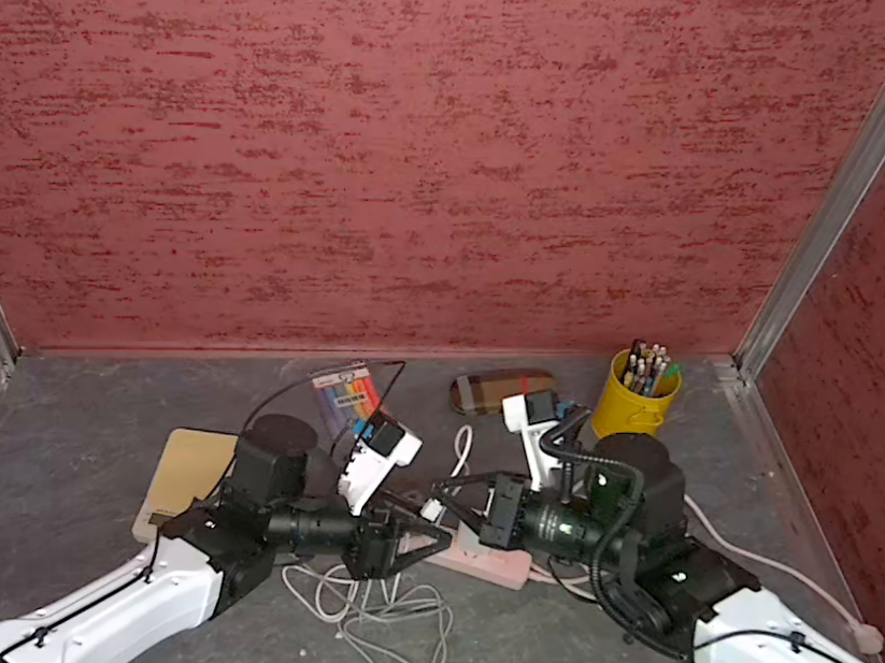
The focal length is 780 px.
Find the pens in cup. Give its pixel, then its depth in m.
(648, 368), 0.995 m
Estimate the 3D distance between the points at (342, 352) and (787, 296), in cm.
66.8
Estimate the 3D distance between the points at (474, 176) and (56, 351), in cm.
72.6
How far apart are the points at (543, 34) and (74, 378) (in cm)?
80.6
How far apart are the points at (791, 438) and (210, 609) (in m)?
0.969
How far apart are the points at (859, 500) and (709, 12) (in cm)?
63.7
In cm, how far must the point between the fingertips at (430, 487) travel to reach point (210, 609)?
25.2
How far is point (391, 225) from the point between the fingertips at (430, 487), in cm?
45.2
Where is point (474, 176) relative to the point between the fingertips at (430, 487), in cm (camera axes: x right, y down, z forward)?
8.5, -38.4, 24.8
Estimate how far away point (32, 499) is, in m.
1.062
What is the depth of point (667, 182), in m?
1.025
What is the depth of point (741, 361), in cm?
125.6
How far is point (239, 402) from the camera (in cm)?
117.6
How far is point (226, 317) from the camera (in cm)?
121.8
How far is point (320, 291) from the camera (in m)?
1.171
